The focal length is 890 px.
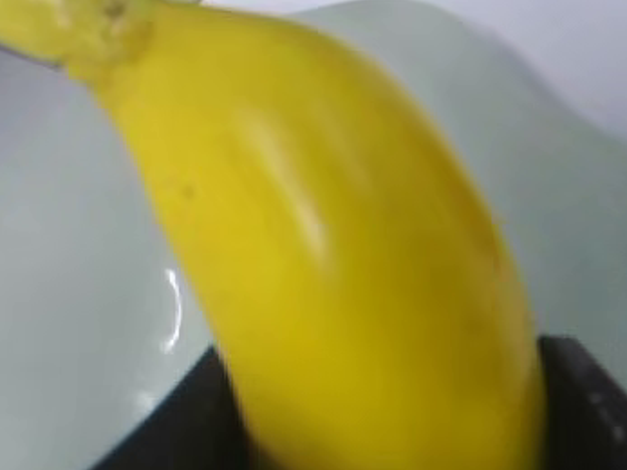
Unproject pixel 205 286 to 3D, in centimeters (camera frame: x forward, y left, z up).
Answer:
(9.1, 1.1, -0.5)

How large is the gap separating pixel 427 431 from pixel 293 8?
22.8 cm

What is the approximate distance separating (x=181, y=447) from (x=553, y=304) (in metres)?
0.164

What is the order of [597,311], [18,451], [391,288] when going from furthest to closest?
[18,451] > [597,311] > [391,288]

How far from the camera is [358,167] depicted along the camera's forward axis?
85 mm

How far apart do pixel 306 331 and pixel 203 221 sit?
1.5 cm

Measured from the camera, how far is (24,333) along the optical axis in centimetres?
27.0

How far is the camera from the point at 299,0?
0.290 m

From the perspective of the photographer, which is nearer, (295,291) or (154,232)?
(295,291)

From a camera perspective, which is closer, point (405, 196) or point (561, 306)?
point (405, 196)

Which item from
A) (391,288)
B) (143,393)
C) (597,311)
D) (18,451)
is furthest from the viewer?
(143,393)

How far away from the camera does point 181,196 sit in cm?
9.0

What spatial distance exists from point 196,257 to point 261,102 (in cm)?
1.7

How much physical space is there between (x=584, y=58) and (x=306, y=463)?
20.1 cm

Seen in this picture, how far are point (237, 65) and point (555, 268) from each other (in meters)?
0.159

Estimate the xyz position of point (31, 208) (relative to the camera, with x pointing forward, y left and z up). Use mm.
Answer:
(256, 79, 8)

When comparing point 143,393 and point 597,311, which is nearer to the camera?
point 597,311

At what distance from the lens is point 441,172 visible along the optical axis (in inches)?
3.55

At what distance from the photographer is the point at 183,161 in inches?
3.52

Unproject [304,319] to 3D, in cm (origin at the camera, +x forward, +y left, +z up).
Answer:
(8.4, 0.1, -0.8)

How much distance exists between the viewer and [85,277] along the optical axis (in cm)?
27.6

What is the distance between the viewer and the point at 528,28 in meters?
0.263

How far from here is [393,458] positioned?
0.084m
